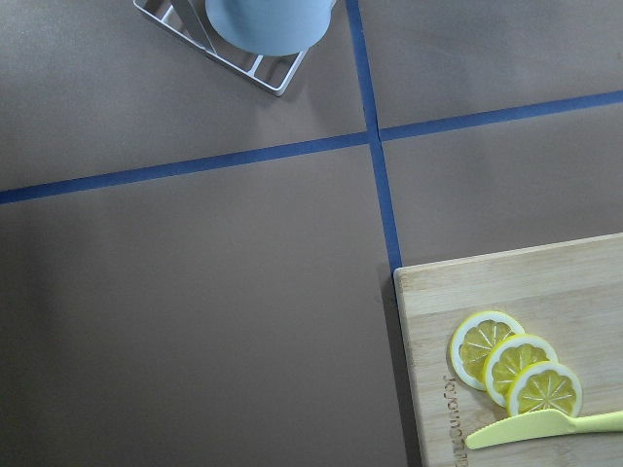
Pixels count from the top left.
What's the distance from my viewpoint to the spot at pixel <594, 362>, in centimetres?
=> 34.3
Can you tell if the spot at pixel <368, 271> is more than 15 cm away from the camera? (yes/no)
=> yes
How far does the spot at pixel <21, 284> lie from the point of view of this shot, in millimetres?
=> 353
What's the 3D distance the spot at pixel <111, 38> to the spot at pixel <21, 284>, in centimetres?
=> 20.6
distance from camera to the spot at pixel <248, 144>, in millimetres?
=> 357
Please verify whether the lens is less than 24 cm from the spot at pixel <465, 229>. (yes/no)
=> no
